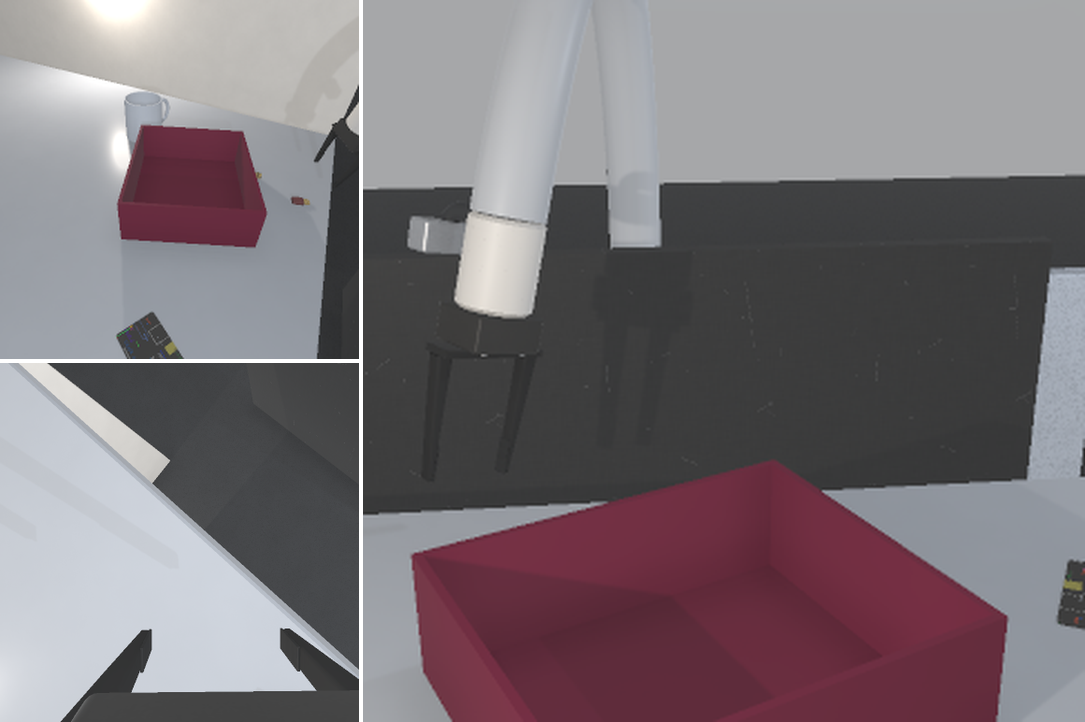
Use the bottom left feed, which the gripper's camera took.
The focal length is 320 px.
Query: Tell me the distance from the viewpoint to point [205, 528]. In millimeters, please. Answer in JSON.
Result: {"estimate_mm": 819}
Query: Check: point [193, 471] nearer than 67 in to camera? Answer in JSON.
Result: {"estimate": true}
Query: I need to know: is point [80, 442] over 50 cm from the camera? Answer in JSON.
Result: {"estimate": false}
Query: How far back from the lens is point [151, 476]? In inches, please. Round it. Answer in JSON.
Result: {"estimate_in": 33}
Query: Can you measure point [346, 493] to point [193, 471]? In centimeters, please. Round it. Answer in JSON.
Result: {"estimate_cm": 37}
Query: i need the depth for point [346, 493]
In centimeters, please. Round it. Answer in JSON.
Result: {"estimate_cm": 72}
